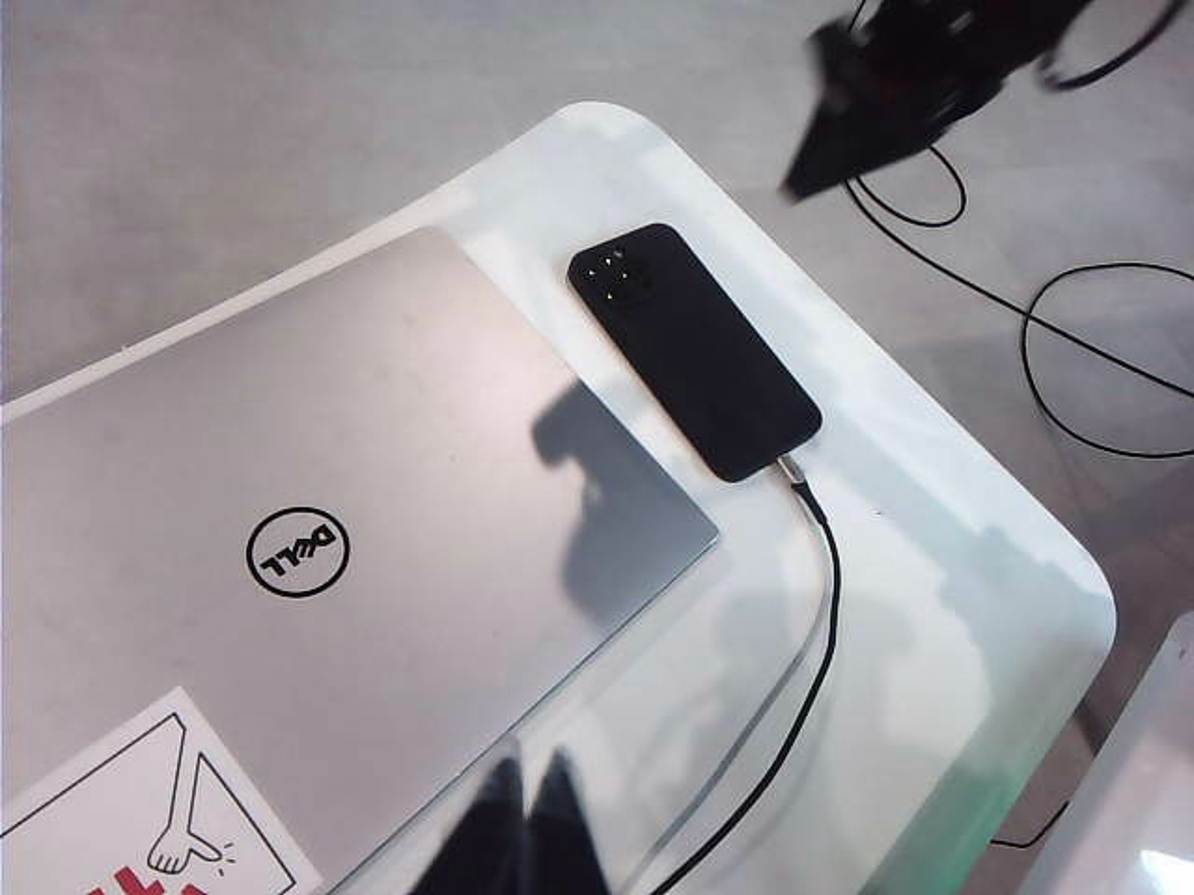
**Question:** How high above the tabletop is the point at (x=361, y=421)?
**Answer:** Its height is 2.0 cm.

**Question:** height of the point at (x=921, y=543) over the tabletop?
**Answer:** Its height is 0.0 cm.

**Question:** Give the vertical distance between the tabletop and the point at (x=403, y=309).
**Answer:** It's 2.0 cm up.

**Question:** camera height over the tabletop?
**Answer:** It's 37.8 cm up.

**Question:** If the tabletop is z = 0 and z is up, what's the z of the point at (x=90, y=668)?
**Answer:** It's 2.2 cm up.

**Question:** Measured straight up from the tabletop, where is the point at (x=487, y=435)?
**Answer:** Its height is 1.9 cm.

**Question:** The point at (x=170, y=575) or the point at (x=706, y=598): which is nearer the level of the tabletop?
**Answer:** It's the point at (x=706, y=598).

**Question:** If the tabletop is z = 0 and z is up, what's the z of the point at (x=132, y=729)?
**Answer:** Its height is 2.1 cm.

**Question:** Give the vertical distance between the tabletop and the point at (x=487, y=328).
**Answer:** It's 2.0 cm up.

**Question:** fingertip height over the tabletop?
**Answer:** I'd estimate 27.8 cm.

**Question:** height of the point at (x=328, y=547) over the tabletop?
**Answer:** Its height is 2.0 cm.

